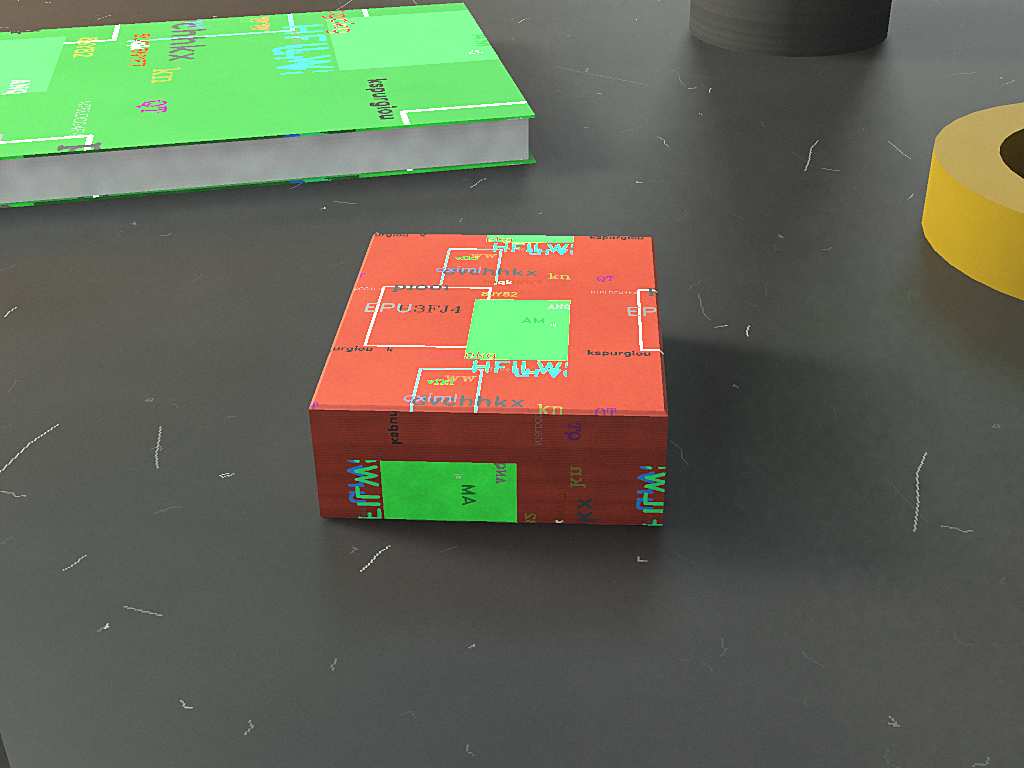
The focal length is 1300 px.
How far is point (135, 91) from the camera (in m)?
0.466
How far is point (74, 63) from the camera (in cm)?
49.7
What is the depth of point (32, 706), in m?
0.227
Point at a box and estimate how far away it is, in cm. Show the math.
Position in the image: (496, 383)
Edge pixels: (322, 374), (665, 382)
Span in pixels = sqrt((665 - 322)**2 + (382 - 374)**2) = 343 px
Physical span ~ 7.0 cm
Depth = focal length * physical span / span in pixels = 1300 * 7.0 / 343 = 26.5 cm
